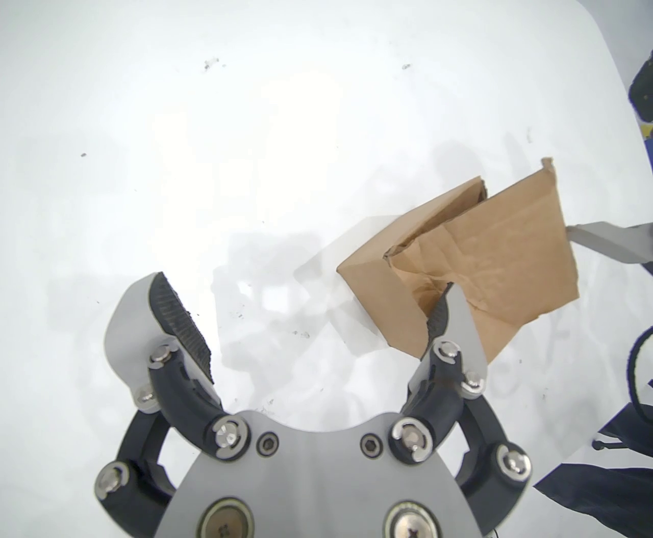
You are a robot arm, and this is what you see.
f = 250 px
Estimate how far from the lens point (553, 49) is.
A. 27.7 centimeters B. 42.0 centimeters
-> A
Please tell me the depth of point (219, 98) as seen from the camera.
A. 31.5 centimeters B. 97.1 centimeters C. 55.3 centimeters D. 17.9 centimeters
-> D
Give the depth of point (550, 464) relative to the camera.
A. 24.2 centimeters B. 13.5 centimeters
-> A
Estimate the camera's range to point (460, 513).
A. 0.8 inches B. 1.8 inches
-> B
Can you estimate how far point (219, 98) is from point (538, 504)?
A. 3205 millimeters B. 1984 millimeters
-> B
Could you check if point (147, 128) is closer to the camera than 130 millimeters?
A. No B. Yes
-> A
